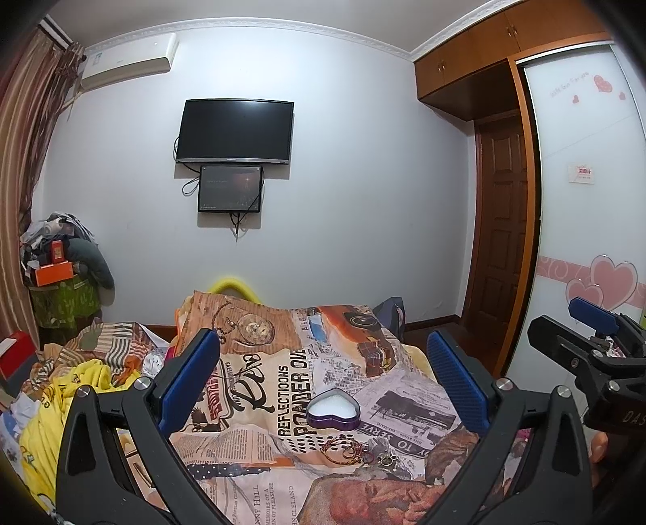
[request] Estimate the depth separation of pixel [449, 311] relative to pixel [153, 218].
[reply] 0.92 m.
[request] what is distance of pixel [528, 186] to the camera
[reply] Estimated at 0.91 m.
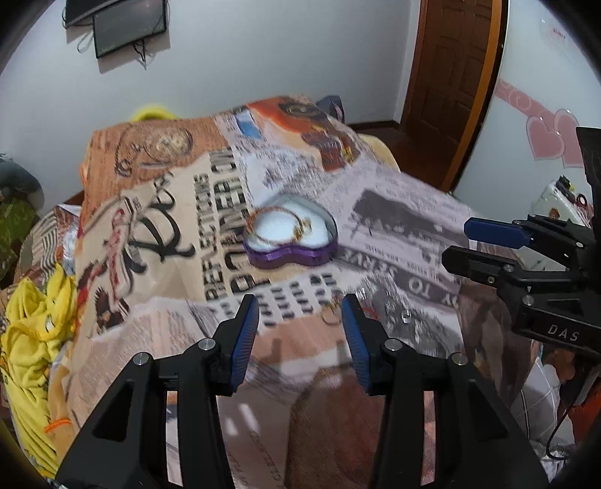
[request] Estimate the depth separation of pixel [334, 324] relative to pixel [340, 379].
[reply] 0.04 m.
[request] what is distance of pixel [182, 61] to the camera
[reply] Estimated at 0.84 m.
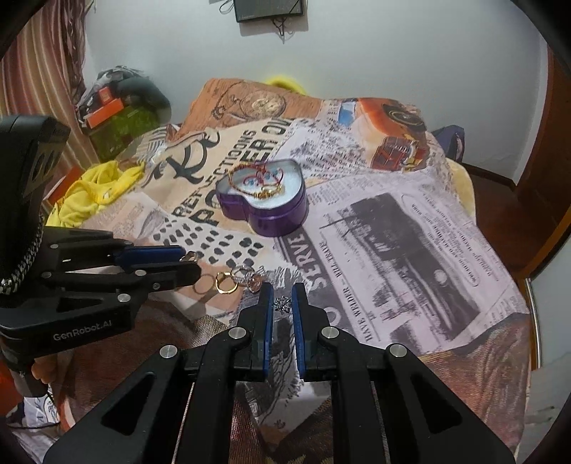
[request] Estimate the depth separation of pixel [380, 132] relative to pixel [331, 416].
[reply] 0.38 m.
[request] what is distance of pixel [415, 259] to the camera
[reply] Estimated at 0.17 m.
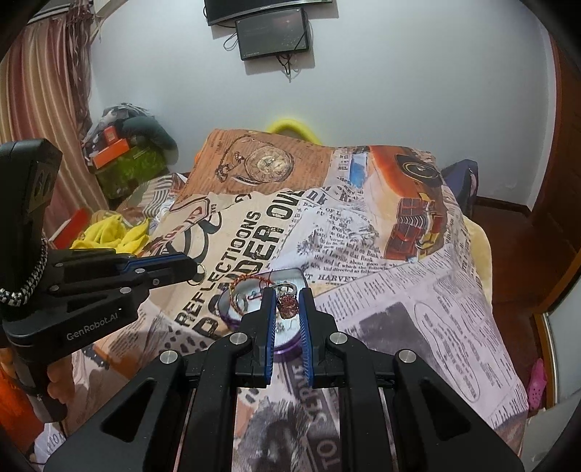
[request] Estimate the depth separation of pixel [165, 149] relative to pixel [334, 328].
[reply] 1.42 m.
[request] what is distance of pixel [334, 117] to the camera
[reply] Estimated at 1.18 m.
